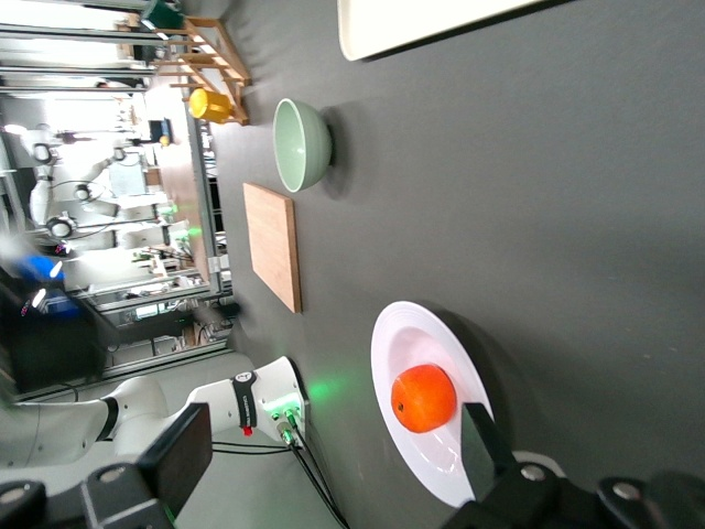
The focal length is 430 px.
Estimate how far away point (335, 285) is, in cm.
69.7
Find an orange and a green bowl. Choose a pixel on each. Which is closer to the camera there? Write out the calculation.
Orange: pixel (424, 401), depth: about 43.3 cm
Green bowl: pixel (300, 116), depth: about 57.5 cm
Comparison: 43.3 < 57.5
Answer: orange
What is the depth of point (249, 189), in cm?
102.8
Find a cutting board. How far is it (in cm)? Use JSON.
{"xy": [268, 209], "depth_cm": 92.1}
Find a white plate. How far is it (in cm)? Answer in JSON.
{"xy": [410, 336], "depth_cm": 48.4}
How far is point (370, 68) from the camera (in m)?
0.496
